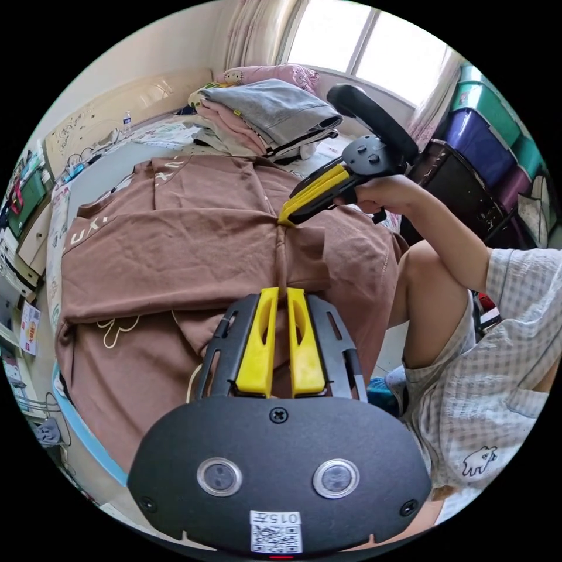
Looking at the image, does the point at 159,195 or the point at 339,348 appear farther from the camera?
the point at 159,195

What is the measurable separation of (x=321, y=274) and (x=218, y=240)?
153mm

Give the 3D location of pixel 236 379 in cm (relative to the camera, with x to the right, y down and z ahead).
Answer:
(-2.0, 4.0, 6.3)

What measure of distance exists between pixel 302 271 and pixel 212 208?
195 millimetres

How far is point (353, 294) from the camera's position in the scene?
0.223m

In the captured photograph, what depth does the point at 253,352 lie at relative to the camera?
0.245ft

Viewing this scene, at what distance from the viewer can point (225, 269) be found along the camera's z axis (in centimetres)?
20.3

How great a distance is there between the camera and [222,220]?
0.234 meters

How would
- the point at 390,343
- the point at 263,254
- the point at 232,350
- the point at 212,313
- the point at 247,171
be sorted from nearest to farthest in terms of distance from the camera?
1. the point at 232,350
2. the point at 212,313
3. the point at 263,254
4. the point at 247,171
5. the point at 390,343

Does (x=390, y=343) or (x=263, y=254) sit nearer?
(x=263, y=254)

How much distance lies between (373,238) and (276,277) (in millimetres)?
226

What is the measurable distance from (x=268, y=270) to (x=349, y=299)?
0.118 metres

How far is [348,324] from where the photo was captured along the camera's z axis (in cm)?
20.3

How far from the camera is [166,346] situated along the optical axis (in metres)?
0.151

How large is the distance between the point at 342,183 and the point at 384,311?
0.201m

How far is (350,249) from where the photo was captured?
26.7 cm

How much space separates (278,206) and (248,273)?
0.509ft

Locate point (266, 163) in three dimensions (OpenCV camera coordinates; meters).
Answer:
(-0.043, -0.318, 0.353)

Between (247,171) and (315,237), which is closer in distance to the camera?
(315,237)

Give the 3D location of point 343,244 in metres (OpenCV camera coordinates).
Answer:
(0.105, -0.073, 0.269)

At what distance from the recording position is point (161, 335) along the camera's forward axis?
155mm

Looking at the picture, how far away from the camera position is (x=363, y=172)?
0.143m

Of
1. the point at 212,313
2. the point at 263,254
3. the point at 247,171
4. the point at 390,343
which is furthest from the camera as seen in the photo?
the point at 390,343
